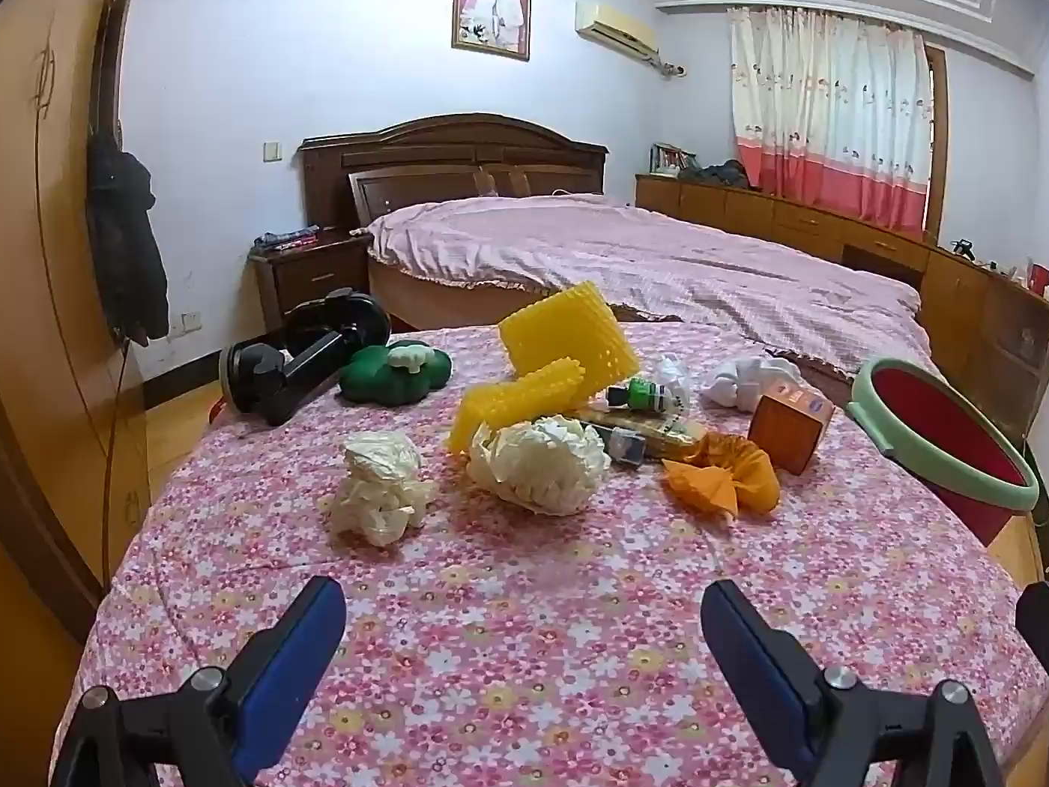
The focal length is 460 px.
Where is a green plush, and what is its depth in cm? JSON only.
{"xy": [393, 374], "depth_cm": 34.6}
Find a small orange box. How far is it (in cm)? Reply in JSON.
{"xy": [790, 426], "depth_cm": 26.9}
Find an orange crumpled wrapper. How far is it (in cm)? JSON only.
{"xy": [723, 475], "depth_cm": 24.9}
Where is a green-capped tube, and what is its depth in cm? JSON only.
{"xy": [641, 394], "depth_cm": 29.2}
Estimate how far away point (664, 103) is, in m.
2.90
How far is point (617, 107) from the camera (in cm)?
262.5
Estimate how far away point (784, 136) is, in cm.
229.5
